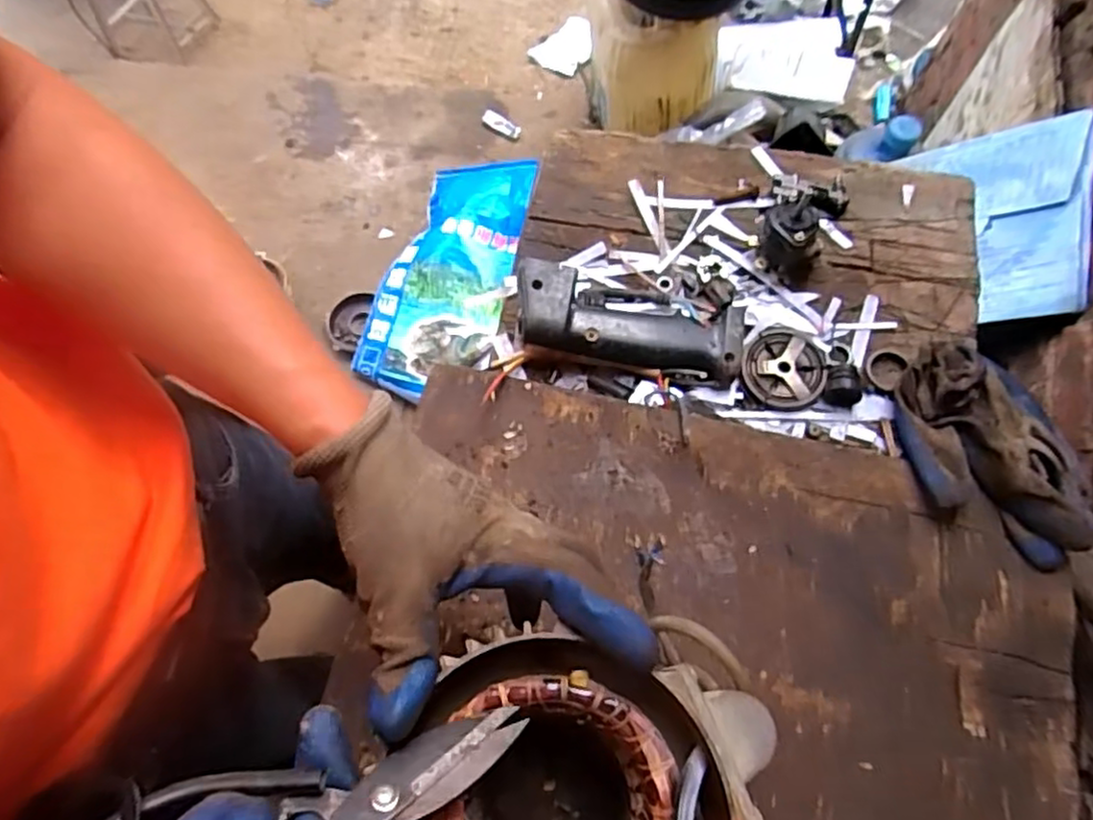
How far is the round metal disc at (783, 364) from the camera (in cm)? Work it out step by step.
Edges: (741, 369), (826, 369)
True span: about 6.6 cm
Apparent span = 826 - 741 = 85 px
Focal length: about 680 px
Depth = focal length * true span / apparent span = 680 * 6.6 / 85 = 52.8 cm
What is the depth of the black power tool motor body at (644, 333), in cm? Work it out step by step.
Edges: (517, 299), (742, 345)
True span: about 17.9 cm
Apparent span = sqrt((742 - 517)^2 + (345 - 299)^2) = 230 px
Depth = focal length * true span / apparent span = 680 * 17.9 / 230 = 52.9 cm
